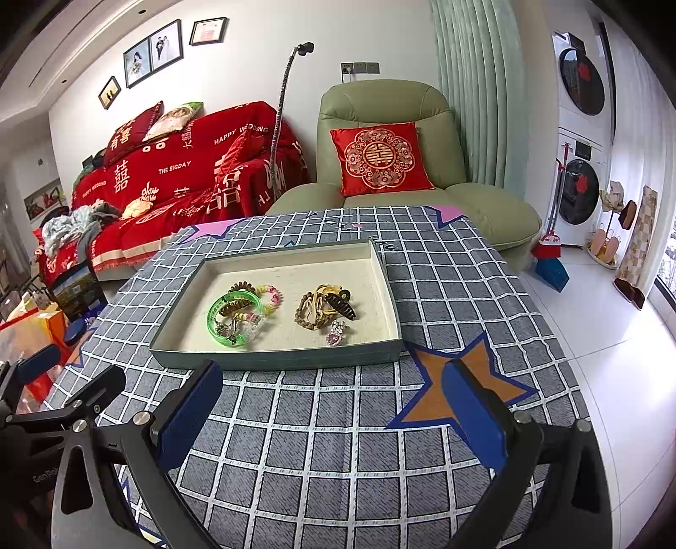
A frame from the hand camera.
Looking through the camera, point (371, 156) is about 101 centimeters away.
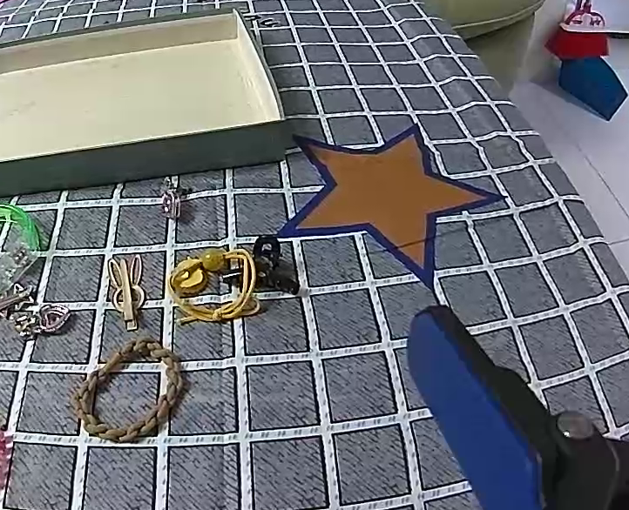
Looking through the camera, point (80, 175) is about 34 centimeters away.
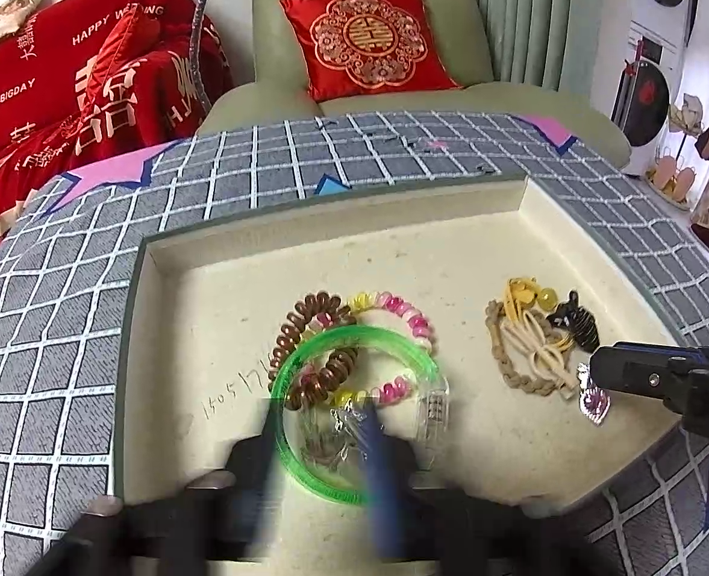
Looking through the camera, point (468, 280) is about 22 centimeters away.
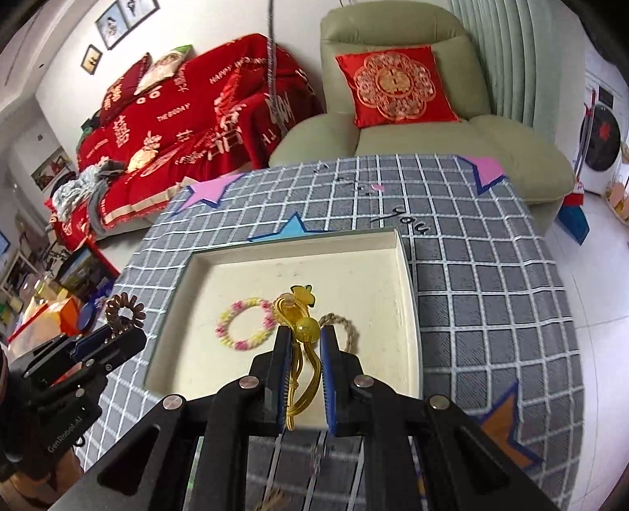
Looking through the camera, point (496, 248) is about 26 centimeters away.
